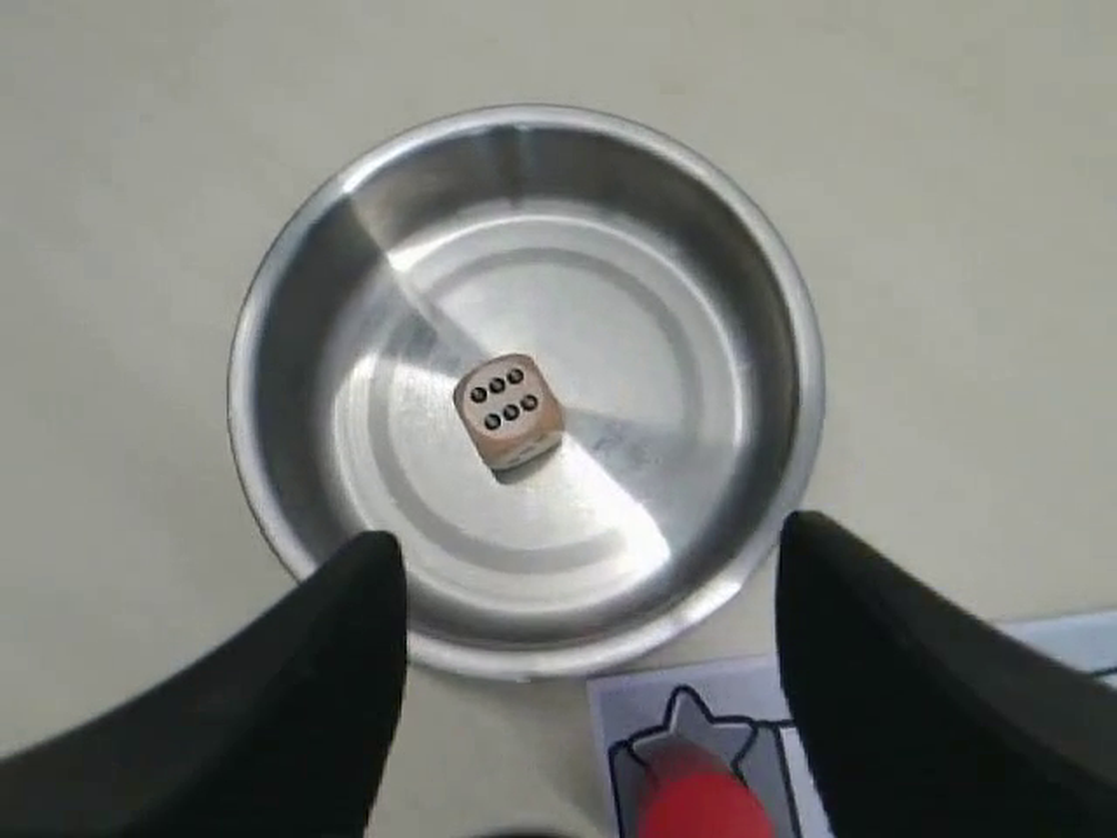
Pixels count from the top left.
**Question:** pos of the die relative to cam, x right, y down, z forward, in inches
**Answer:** (-0.6, 0.3, 10.3)

